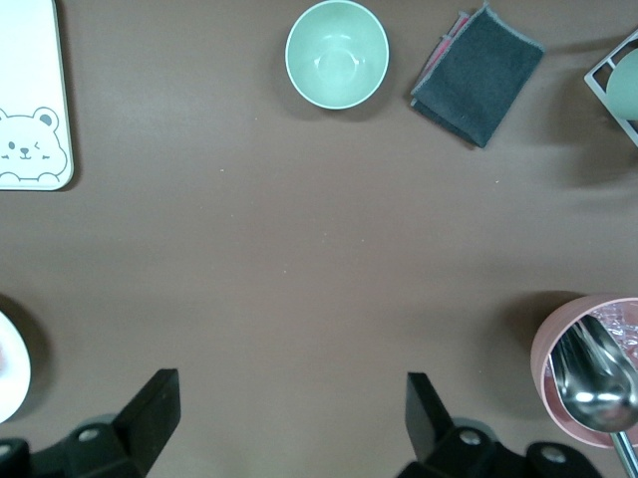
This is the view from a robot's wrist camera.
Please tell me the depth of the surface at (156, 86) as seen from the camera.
The surface at (156, 86) sits about 510 millimetres away.
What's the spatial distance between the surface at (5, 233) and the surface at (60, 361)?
Just about 208 millimetres.
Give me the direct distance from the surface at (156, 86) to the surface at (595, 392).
Roughly 694 millimetres in a straight line.
